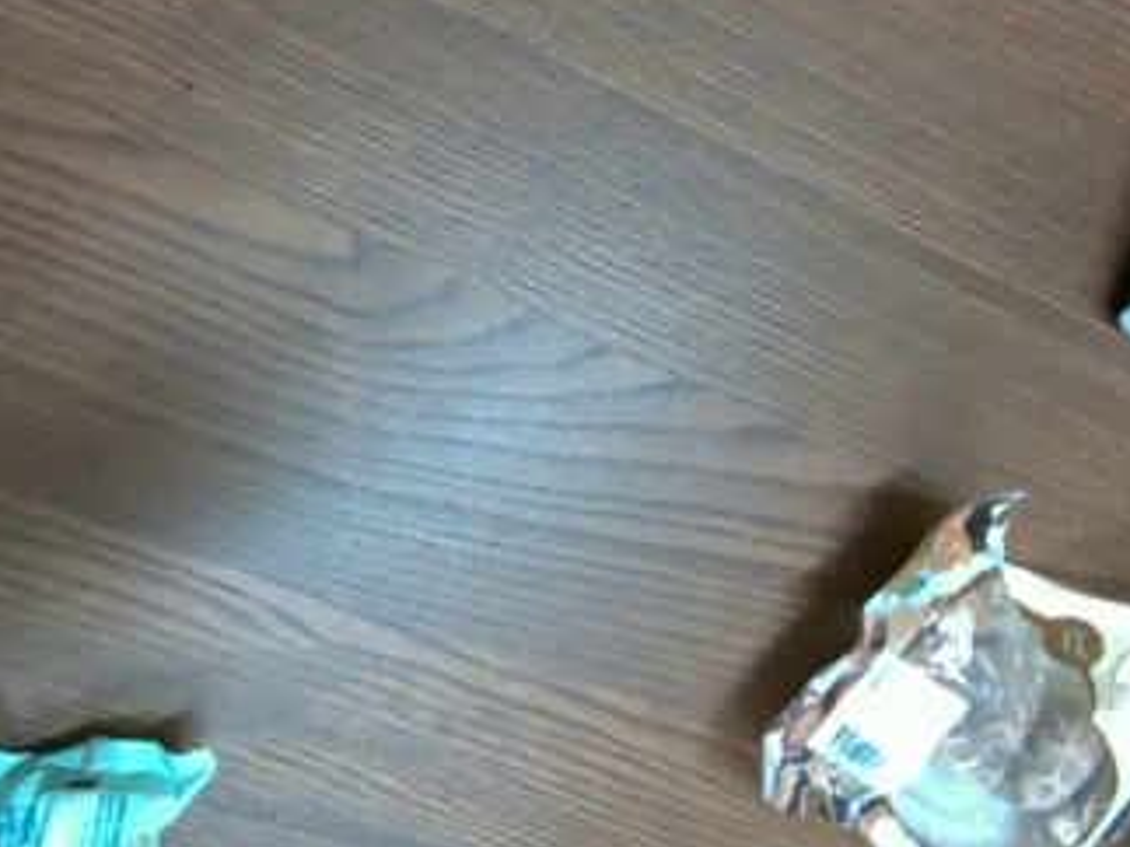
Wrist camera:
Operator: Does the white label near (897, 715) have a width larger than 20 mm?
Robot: yep
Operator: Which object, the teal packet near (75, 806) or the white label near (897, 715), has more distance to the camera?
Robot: white label
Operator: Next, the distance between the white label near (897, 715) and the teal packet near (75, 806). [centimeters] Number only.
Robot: 27.5
